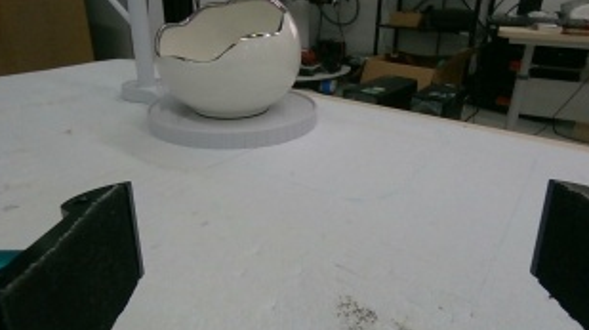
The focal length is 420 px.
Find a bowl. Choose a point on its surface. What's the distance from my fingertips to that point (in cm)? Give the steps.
Where the fingertips would meet: pixel (324, 204), depth ≈ 11.2 cm
Bowl: pixel (227, 52), depth ≈ 32.6 cm
Forward = object depth - fingertip depth = 32.6 - 11.2 = 21.4 cm
Right of the fingertips ≈ -5.9 cm
Down from the fingertips ≈ -10.7 cm
Total distance = √(forward² + right² + down²) = √(21.4² + (-5.9)² + (-10.7)²) = 24.6 cm
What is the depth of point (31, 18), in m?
1.721
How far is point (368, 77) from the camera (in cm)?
289.5
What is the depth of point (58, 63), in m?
1.886
